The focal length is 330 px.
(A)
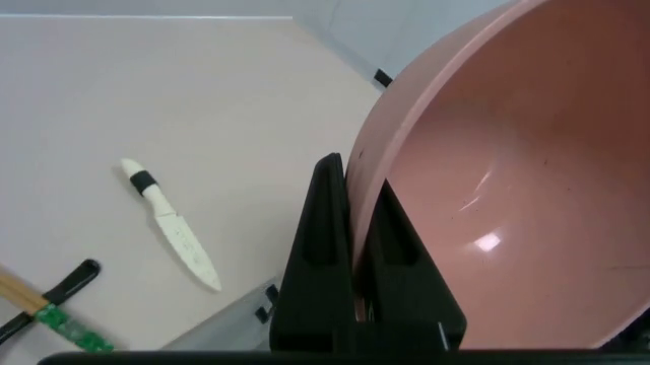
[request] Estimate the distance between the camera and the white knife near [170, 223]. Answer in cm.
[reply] 38.2 cm
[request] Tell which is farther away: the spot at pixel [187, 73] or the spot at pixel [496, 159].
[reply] the spot at pixel [187, 73]
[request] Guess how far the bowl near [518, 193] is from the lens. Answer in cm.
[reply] 16.4 cm
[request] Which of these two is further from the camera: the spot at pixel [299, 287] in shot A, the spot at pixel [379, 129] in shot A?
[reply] the spot at pixel [379, 129] in shot A
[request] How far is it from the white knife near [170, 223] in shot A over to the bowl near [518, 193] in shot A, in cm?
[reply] 35.0 cm
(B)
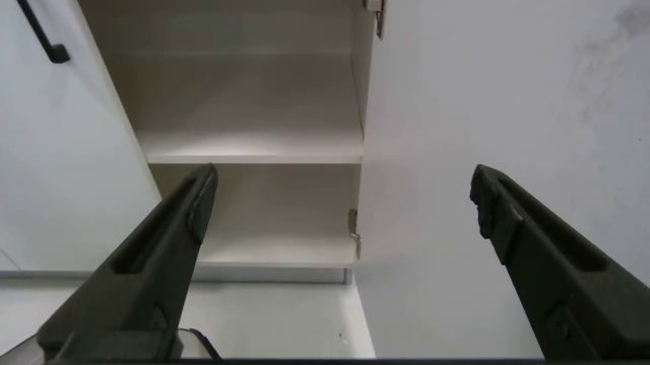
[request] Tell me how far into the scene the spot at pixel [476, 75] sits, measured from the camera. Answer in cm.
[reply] 20.7 cm
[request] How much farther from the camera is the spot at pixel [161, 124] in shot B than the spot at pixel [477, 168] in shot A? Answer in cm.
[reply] 46.5 cm
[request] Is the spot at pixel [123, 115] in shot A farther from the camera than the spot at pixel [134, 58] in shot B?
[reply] no
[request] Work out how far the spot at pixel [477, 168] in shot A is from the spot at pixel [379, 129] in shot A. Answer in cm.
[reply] 8.8 cm
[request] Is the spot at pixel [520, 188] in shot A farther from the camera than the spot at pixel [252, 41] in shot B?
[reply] no
